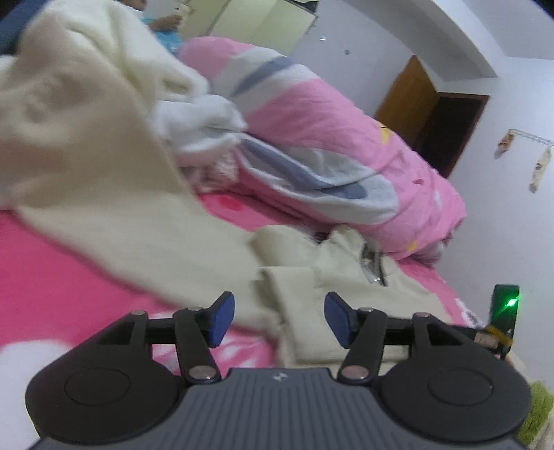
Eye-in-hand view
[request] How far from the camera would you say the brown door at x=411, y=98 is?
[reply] 2.053 m
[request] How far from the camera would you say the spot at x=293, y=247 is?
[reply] 0.323 m
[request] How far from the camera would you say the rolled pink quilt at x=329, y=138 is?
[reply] 0.435 m
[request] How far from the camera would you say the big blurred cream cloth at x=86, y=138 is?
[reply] 0.175 m
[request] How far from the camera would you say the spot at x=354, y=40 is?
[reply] 1.956 m
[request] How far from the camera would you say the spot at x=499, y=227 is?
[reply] 1.252 m
